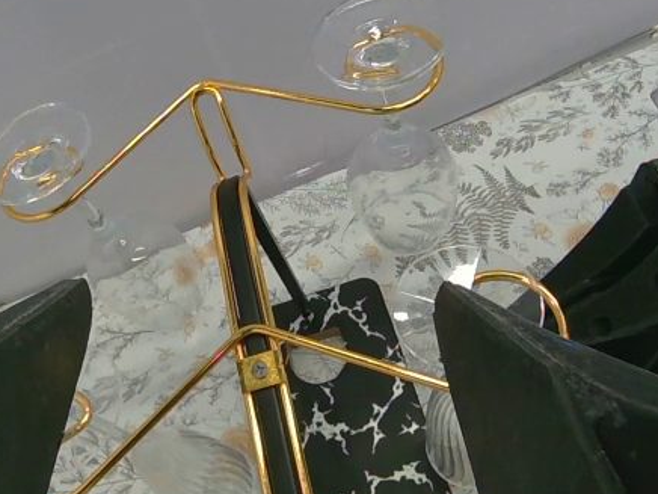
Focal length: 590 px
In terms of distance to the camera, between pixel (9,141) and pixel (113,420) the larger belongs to pixel (113,420).
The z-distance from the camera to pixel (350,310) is 53.7 centimetres.
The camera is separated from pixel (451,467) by 46.7 centimetres.
